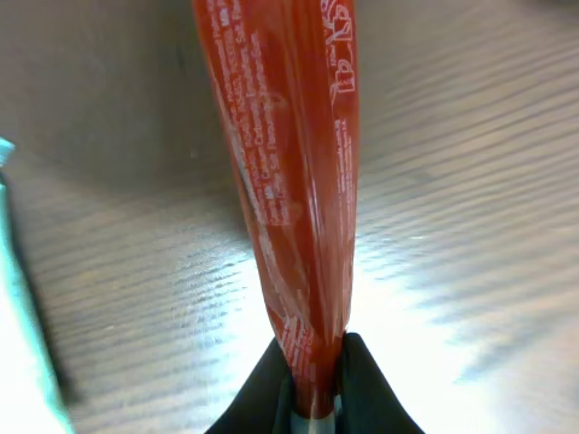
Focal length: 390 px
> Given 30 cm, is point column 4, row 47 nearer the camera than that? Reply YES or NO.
YES
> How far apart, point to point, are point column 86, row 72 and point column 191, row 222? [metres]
0.060 m
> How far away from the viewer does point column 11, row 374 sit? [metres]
0.131 m
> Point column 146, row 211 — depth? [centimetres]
14.2 cm
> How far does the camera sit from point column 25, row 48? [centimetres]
12.8 cm
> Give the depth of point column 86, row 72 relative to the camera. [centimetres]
13.1 cm
